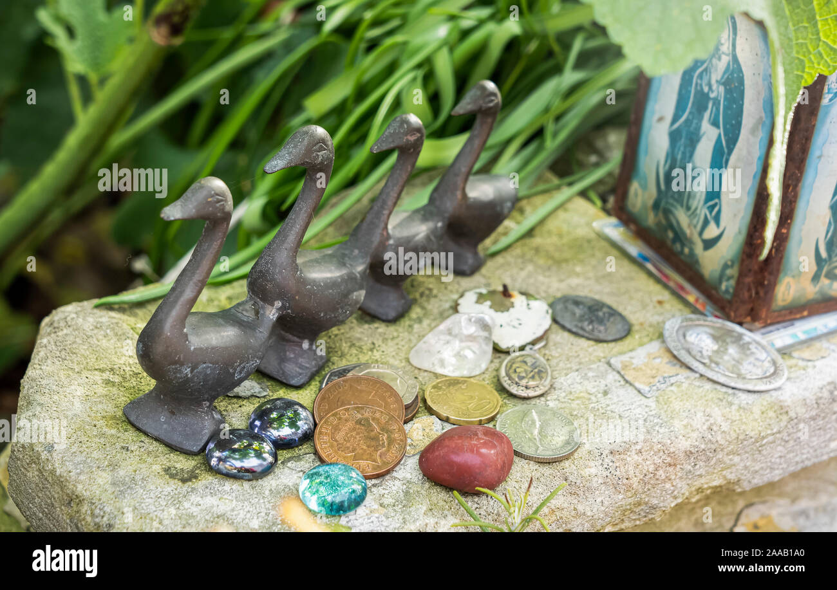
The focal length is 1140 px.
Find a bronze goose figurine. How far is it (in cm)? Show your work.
Pixel: (196, 337)
Endpoints: (181, 450), (218, 179)
Apparent size = sqrt((218 - 181)^2 + (450 - 179)^2) = 274 px
Real size: about 7.3 cm
Distance from the camera = focal length * real size / apparent size = 1140 * 7.3 / 274 = 30.4 cm
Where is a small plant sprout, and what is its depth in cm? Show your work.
Pixel: (510, 509)
Endpoints: (451, 525), (566, 484)
Apparent size = sqrt((566 - 451)^2 + (525 - 484)^2) = 122 px
Real size: about 3.3 cm
Distance from the camera = focal length * real size / apparent size = 1140 * 3.3 / 122 = 30.8 cm
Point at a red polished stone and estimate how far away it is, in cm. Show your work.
Pixel: (468, 458)
Endpoints: (418, 462), (514, 454)
Apparent size = sqrt((514 - 418)^2 + (462 - 454)^2) = 96 px
Real size: about 2.6 cm
Distance from the camera = focal length * real size / apparent size = 1140 * 2.6 / 96 = 30.9 cm
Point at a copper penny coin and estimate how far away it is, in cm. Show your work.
Pixel: (362, 439)
Endpoints: (314, 432), (406, 447)
Apparent size = sqrt((406 - 314)^2 + (447 - 432)^2) = 93 px
Real size: about 2.6 cm
Distance from the camera = focal length * real size / apparent size = 1140 * 2.6 / 93 = 31.9 cm
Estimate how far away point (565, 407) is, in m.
0.343
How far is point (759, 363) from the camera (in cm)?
35.8
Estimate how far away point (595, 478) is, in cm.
32.3
